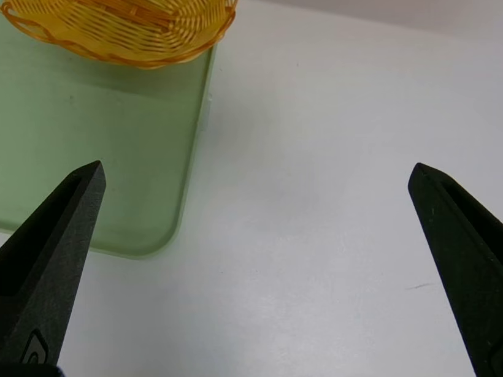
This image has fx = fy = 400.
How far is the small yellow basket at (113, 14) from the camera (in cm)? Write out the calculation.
True span ~ 15.9 cm
Edge pixels: (7, 19), (233, 19)
Span in pixels = 233 - 7 = 226 px
Distance from the camera = focal length * true span / span in pixels = 400 * 15.9 / 226 = 28.1 cm
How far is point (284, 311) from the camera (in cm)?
31.8
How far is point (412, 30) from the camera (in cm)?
32.8
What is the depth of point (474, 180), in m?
0.321
